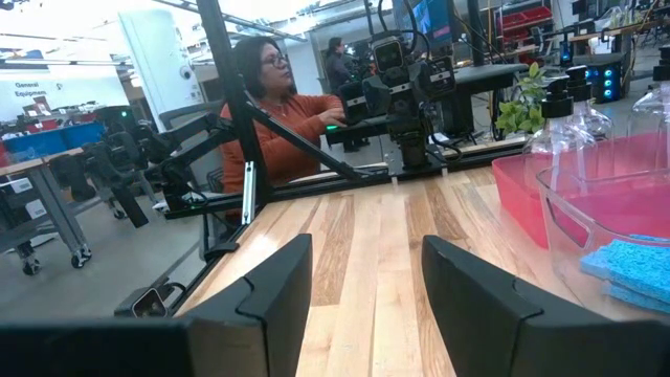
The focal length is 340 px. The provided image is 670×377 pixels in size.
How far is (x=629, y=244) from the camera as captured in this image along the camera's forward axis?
0.251 m

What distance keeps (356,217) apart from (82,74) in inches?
172.80

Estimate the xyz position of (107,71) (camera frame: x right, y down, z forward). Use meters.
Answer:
(-2.586, -1.344, 3.812)

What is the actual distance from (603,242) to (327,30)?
417.4 cm

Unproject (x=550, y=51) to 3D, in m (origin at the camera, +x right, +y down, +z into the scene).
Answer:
(2.344, -1.528, 3.716)

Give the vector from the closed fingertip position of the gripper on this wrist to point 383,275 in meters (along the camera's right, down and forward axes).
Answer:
(0.040, 0.074, 0.260)

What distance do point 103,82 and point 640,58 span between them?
571.5 centimetres

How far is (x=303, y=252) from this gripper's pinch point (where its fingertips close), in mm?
27

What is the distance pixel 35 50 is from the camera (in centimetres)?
337.5

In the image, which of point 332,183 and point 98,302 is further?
point 98,302

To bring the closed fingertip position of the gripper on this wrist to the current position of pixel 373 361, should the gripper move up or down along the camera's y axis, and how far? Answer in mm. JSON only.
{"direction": "down", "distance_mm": 121}

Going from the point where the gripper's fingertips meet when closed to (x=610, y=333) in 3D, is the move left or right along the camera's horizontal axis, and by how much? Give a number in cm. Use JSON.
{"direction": "right", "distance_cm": 2.3}

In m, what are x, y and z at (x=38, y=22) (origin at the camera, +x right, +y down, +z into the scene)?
(-2.969, -1.675, 3.375)

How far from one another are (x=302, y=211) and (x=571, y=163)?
373 millimetres

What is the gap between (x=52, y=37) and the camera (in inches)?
135.76

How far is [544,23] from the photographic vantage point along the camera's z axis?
3.658 m

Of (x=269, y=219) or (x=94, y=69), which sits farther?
(x=94, y=69)

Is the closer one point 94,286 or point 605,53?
point 94,286

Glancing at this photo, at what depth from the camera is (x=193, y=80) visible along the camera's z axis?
3.801 metres

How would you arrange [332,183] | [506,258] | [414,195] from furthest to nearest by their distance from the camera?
[332,183]
[414,195]
[506,258]

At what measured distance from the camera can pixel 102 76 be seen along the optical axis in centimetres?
377.3

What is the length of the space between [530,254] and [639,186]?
0.147 m

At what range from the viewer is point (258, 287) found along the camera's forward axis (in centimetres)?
7.0

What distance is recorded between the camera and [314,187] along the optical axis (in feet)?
2.110

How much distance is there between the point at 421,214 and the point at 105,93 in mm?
4455

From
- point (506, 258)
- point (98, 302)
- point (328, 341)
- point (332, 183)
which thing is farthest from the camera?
point (98, 302)

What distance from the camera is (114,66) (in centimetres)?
384.6
